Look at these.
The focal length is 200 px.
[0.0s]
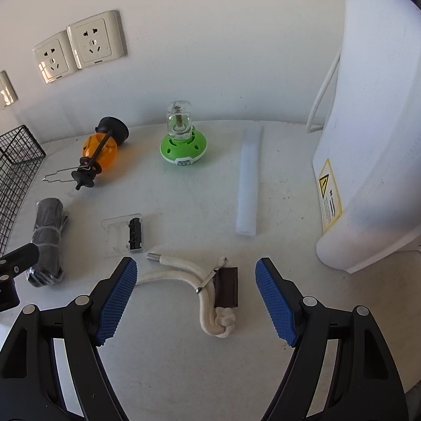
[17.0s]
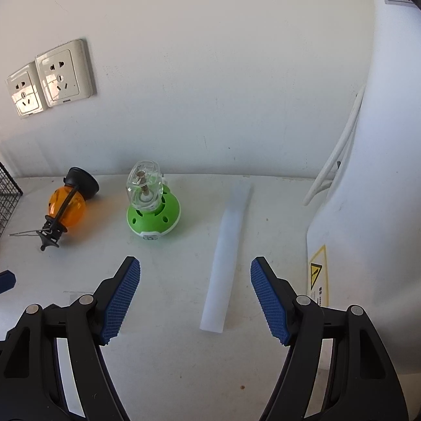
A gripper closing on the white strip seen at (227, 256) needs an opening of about 0.026 m.
